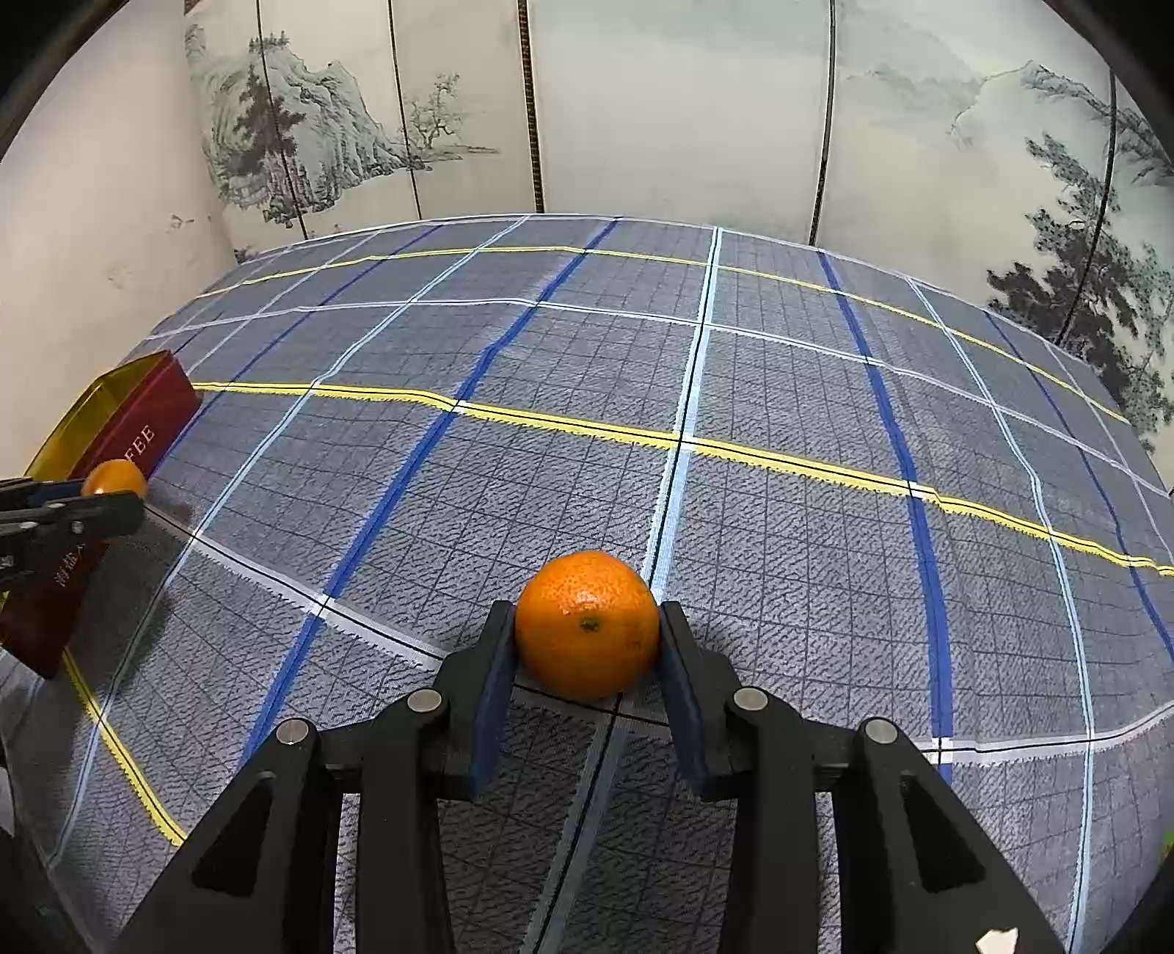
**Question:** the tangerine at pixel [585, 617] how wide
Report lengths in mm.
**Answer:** Just about 36 mm.

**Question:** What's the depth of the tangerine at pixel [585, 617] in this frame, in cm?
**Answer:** It's 10.1 cm away.

